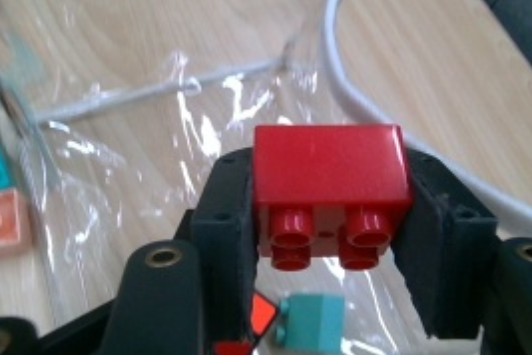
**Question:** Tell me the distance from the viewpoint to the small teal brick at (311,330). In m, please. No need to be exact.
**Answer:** It's about 0.24 meters away.

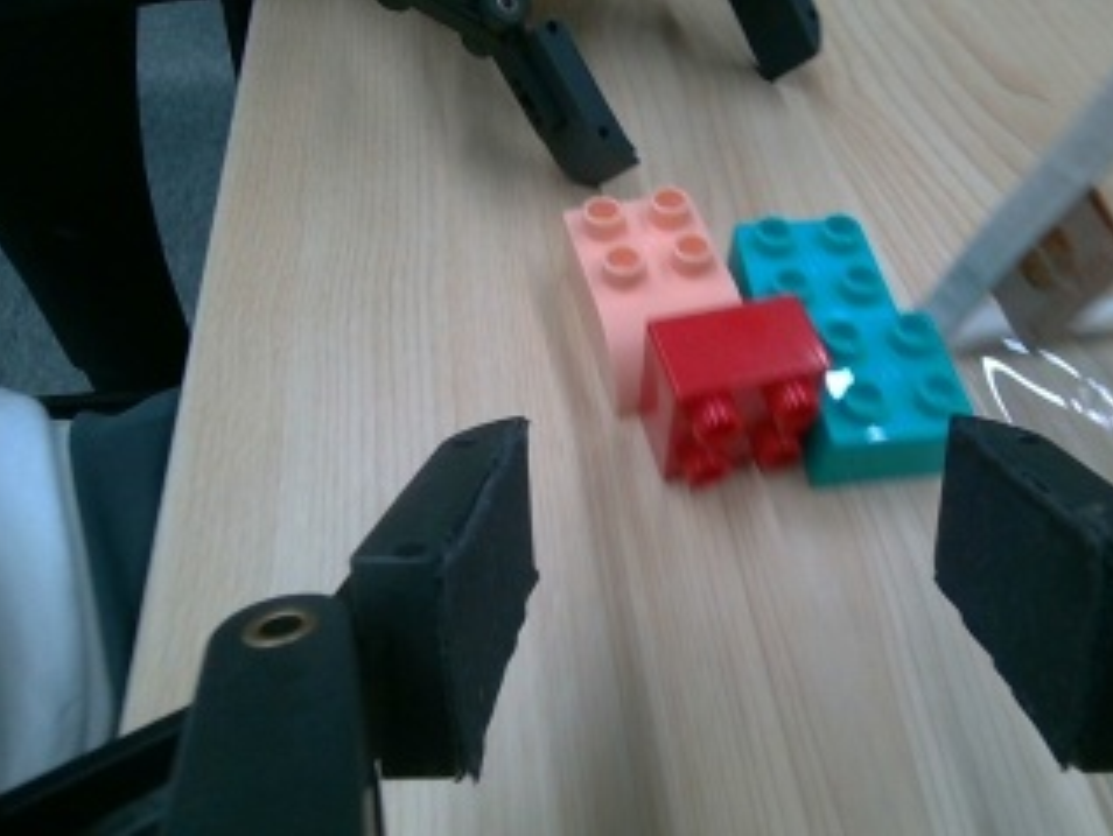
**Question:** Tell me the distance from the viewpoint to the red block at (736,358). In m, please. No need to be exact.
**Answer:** It's about 0.14 meters away.

